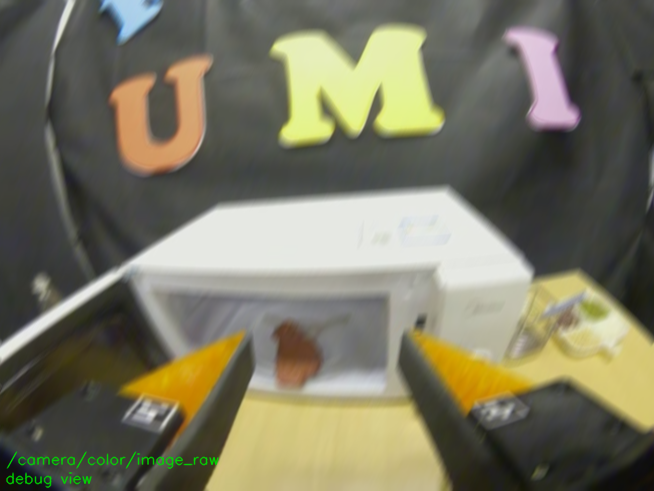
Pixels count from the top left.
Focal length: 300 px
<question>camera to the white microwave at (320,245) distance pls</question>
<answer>11.2 in</answer>
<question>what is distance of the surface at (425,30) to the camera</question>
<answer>18.6 in</answer>
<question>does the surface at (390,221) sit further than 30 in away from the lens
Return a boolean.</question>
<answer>false</answer>
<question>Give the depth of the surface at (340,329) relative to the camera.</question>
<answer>16.7 in</answer>
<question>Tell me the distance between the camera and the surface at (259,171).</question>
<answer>24.3 in</answer>
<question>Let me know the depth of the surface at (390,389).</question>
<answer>12.1 in</answer>
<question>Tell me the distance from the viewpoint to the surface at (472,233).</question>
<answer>10.8 in</answer>
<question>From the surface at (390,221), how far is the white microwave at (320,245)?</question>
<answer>3.9 in</answer>
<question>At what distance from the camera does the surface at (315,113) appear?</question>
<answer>22.8 in</answer>
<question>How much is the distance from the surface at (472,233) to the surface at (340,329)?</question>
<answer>9.8 in</answer>
